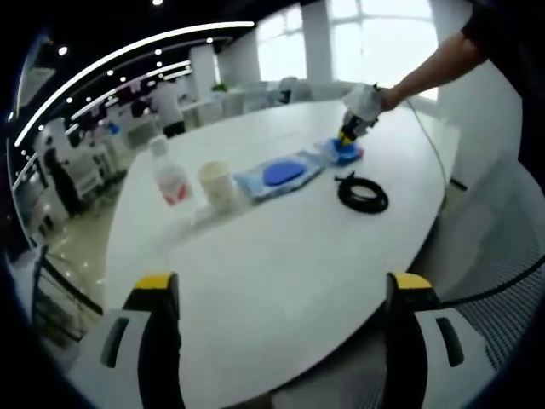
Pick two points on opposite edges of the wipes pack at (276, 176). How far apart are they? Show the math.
Actual span ~ 21.5 cm
Endpoints: (241, 188), (325, 162)
Span in the image = sqrt((325 - 241)**2 + (188 - 162)**2) = 88 px
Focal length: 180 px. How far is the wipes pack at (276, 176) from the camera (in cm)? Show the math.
Distance = focal length * actual span / span in the image = 180 * 21.5 / 88 = 44.0 cm
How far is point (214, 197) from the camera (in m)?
0.327
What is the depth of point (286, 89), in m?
2.557
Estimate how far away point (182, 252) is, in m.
0.273
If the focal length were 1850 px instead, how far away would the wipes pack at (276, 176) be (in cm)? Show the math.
Distance = focal length * actual span / span in the image = 1850 * 21.5 / 88 = 452.0 cm
